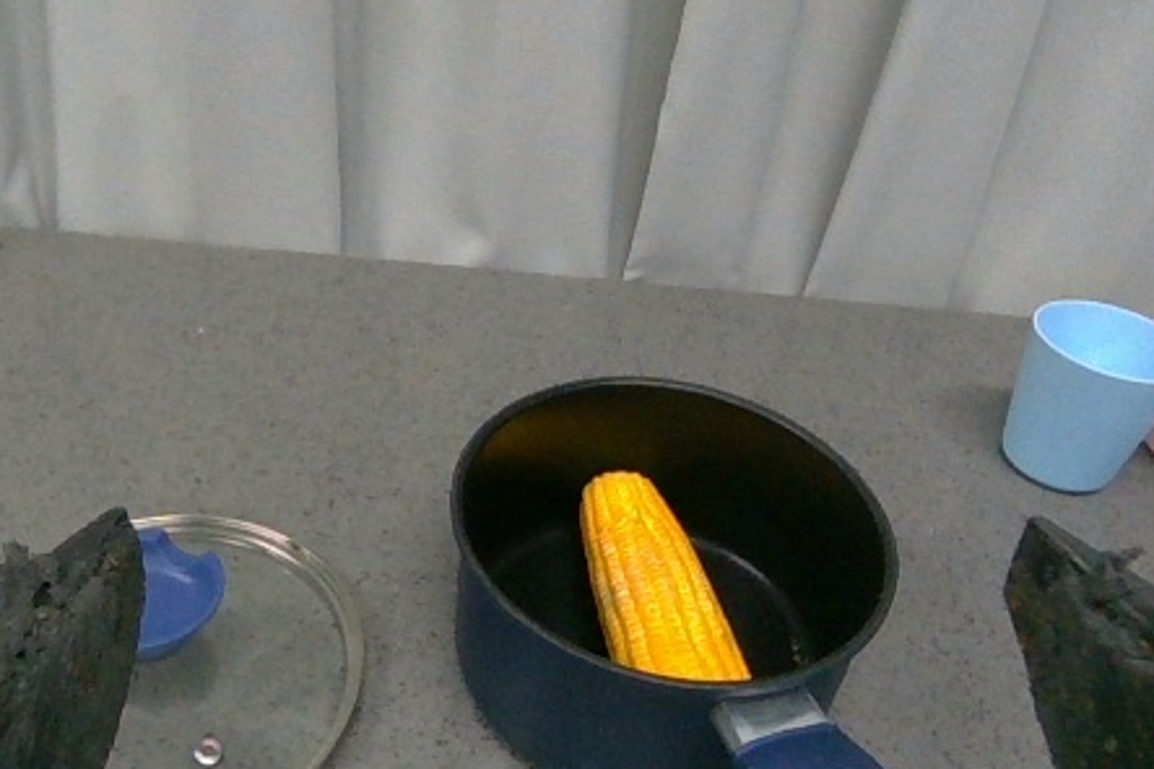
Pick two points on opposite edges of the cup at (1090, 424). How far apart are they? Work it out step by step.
Physical size ≈ 10.4 cm
Endpoints: (1073, 491), (1122, 308)
Size in the image = √((1122 - 1073)² + (491 - 308)²) = 189 px
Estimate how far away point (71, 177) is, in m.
0.72
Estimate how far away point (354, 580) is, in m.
0.48
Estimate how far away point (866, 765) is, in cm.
30.7
